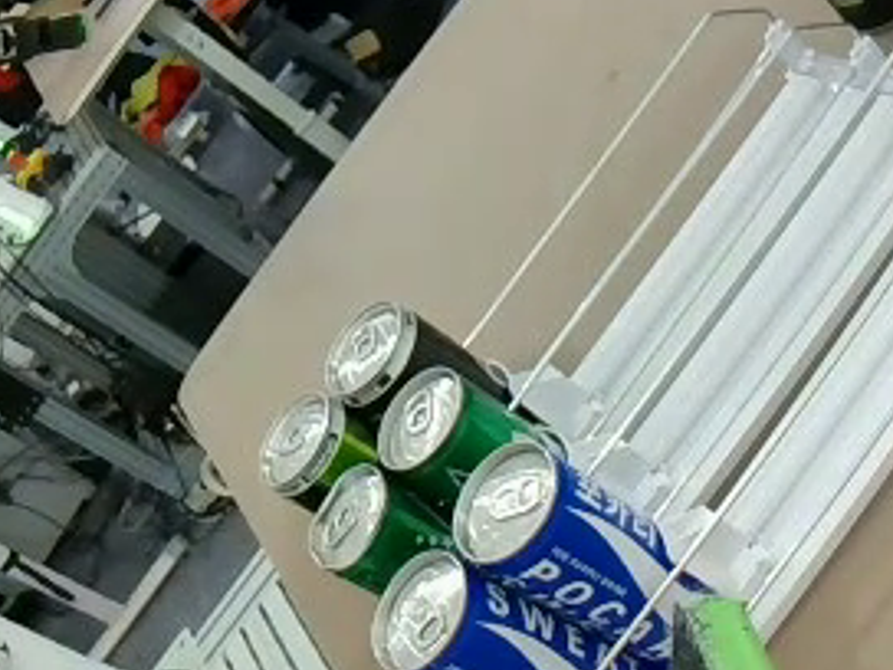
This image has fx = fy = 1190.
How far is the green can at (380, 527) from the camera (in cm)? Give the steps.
Actual size ≈ 4.4 cm
Edge pixels: (342, 575), (406, 496)
Size in the image = √((406 - 342)² + (575 - 496)²) = 102 px
Depth = focal length · actual size / size in the image = 1190 · 4.4 / 102 = 51.3 cm
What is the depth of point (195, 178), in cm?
281.3
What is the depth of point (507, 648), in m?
0.45
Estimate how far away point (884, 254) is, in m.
0.55
